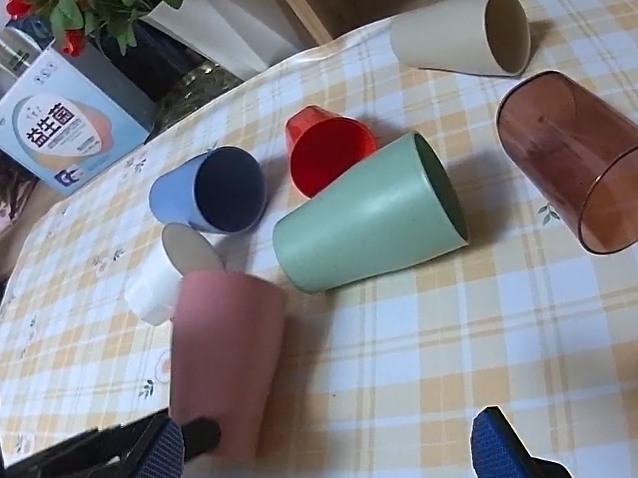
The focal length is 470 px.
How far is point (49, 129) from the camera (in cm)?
65.7
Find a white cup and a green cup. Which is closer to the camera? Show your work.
White cup: pixel (184, 250), depth ≈ 33.8 cm
Green cup: pixel (391, 212), depth ≈ 23.6 cm
Compare the depths: 23.6 < 33.8
Closer: green cup
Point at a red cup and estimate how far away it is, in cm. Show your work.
Location: (328, 143)
Edges: (289, 166), (353, 120)
Span in the image = sqrt((353 - 289)^2 + (166 - 120)^2) = 79 px
Real span ≈ 5.5 cm
Depth = focal length * real span / span in the image = 470 * 5.5 / 79 = 32.7 cm
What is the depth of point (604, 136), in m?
0.180
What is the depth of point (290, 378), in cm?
29.2
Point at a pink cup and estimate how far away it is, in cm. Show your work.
Location: (226, 315)
Edges: (172, 355), (275, 372)
Span in the image = sqrt((275 - 172)^2 + (372 - 355)^2) = 104 px
Real span ≈ 6.0 cm
Depth = focal length * real span / span in the image = 470 * 6.0 / 104 = 27.1 cm
